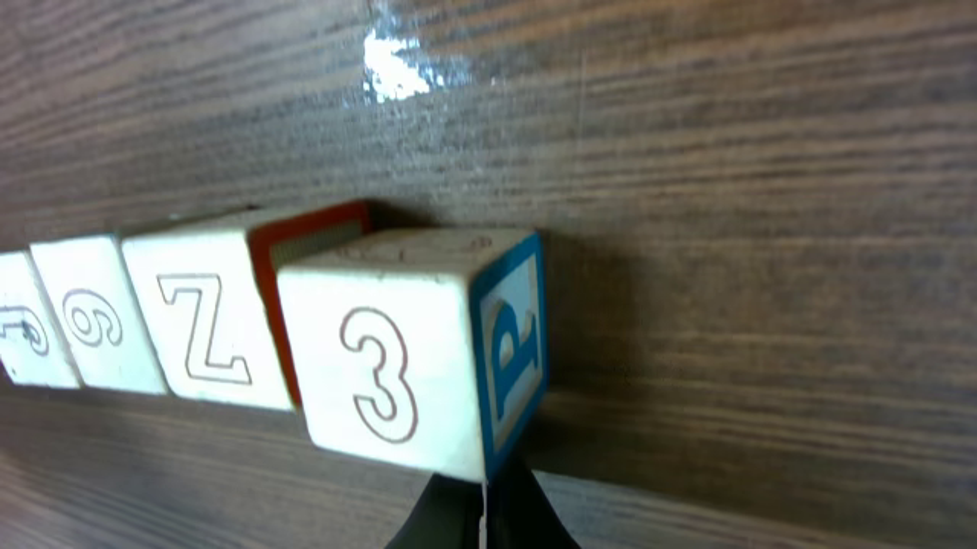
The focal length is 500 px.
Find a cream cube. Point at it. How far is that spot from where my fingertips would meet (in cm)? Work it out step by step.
Where the fingertips would meet: at (482, 454), depth ~ 9.5 cm
Cream cube: at (80, 261), depth ~ 8.7 cm
Forward = object depth - fingertip depth = 8.7 - 9.5 = -0.8 cm
Right of the fingertips ~ -7.2 cm
Down from the fingertips ~ -3.7 cm
Total distance = sqrt(forward**2 + right**2 + down**2) = sqrt((-0.8)**2 + (-7.2)**2 + (-3.7)**2) = 8.1 cm
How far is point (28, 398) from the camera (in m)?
0.179
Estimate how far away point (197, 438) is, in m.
0.142
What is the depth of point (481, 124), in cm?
8.0
